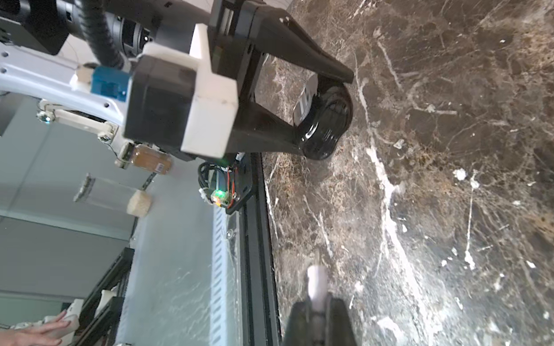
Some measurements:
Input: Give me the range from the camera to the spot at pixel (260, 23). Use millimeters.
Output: 185mm
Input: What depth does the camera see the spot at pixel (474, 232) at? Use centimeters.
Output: 18.5cm
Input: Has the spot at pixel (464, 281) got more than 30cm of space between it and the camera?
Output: no
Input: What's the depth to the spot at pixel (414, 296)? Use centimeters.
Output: 20.7cm
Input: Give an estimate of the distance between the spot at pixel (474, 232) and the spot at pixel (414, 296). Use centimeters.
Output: 6.0cm
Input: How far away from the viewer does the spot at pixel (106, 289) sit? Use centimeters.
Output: 86.1cm
